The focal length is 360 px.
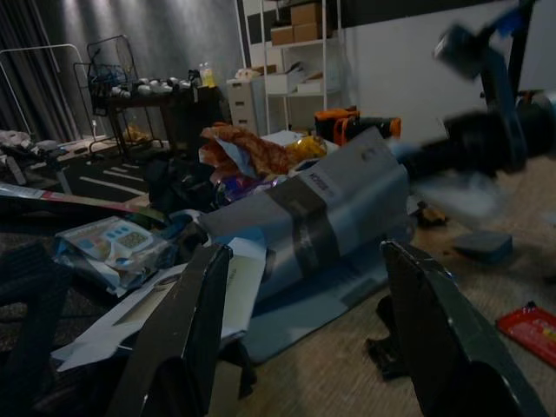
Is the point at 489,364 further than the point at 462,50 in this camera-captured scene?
No

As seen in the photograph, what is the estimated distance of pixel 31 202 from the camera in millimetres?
328

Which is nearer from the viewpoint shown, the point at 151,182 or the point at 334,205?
the point at 334,205

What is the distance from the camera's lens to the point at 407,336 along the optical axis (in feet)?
0.292

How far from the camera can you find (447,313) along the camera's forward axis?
0.072 meters

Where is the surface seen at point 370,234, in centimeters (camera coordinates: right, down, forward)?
(8.0, 2.6, 31.6)

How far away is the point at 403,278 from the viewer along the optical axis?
94 mm

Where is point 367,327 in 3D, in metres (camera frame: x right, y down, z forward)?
(0.063, 0.089, 0.256)

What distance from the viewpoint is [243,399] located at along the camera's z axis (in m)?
0.217

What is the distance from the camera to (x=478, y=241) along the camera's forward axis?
1.084ft

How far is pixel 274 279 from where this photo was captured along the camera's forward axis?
29.7 centimetres

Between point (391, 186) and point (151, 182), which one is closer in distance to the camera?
point (391, 186)

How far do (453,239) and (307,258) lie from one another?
0.159 m

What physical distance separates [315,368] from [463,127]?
0.220 m

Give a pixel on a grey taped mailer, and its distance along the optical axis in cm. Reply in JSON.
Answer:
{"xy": [321, 218], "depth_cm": 31.6}

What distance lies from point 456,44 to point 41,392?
327 millimetres

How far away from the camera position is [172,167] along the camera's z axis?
459 mm

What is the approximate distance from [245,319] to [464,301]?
0.140 m
